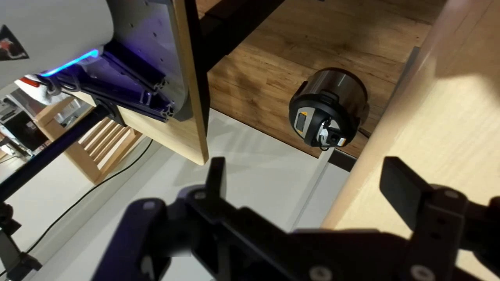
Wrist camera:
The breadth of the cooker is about 30.3 centimetres.
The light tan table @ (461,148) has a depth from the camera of 30.7 centimetres.
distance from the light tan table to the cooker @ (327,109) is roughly 82.8 centimetres
